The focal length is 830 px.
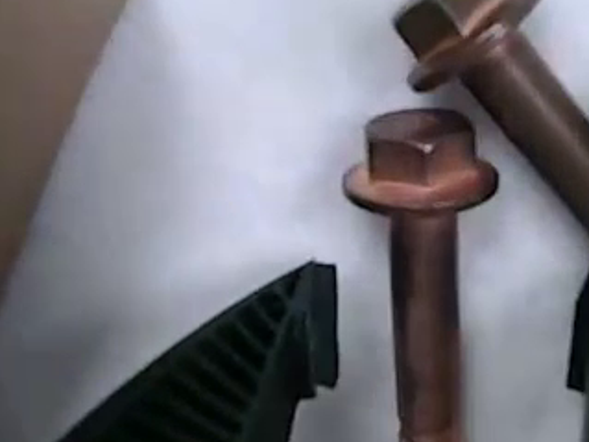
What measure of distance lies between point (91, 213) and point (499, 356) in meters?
0.067

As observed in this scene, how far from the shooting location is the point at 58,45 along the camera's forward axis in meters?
0.109

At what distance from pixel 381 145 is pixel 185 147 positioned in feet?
0.115

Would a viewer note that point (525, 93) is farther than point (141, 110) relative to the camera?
No

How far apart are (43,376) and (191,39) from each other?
6.2 centimetres

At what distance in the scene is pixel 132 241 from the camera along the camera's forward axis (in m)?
0.133

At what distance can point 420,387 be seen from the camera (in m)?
0.119

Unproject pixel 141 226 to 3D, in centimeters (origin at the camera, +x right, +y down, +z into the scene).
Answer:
(-2.4, 0.1, 13.2)

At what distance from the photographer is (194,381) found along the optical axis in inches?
4.21

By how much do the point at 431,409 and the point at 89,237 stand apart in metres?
0.059

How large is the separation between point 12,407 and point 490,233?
0.085m

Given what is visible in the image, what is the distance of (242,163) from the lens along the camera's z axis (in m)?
0.125

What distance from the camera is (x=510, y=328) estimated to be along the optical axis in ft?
0.407

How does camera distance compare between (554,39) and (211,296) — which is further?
(211,296)

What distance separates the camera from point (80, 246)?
135 millimetres

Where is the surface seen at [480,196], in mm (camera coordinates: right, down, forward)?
(24, -3, 106)

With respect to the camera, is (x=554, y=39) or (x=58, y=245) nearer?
(x=554, y=39)

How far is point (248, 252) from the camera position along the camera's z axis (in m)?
0.130

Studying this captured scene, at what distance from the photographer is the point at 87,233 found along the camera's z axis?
134 millimetres

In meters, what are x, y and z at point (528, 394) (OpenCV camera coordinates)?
(0.036, 0.027, 0.127)

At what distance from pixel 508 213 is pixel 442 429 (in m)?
0.033
